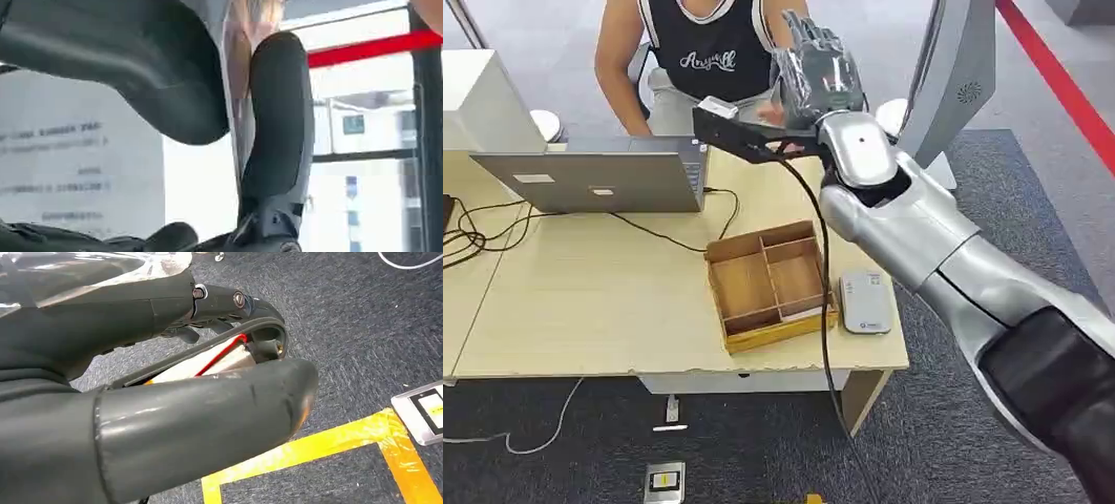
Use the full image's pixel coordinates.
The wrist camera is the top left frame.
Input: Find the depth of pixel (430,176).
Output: ~332.1 cm
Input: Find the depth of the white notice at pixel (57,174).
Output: ~385.1 cm
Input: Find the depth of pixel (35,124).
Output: ~397.7 cm
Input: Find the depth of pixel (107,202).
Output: ~363.0 cm
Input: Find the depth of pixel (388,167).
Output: ~374.5 cm
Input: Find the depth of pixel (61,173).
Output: ~383.6 cm
